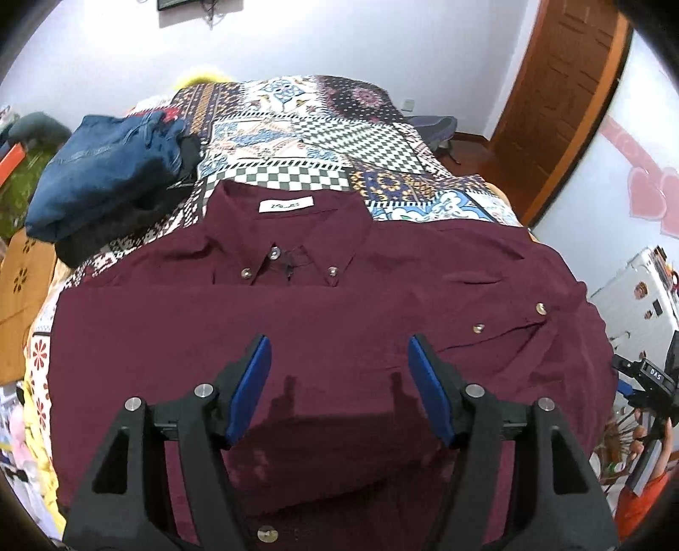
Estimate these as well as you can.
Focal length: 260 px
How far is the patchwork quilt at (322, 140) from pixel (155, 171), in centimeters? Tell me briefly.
The straight-line distance between the patchwork quilt at (322, 140) and pixel (155, 171) is 29.2 cm.
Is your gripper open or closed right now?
It is open.
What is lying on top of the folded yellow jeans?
The jeans are blue, not yellow.
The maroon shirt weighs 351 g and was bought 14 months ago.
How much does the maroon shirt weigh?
The maroon shirt weighs 351 g.
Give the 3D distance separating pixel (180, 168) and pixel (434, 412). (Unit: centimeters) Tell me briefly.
Pixel (434, 412) lies at a distance from pixel (180, 168) of about 38.2 cm.
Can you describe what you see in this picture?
A maroon button-up shirt is spread out on a bed with a patterned patchwork cover, with folded jeans to the left, a wooden door in the back and my black and blue gripper jaws in front.
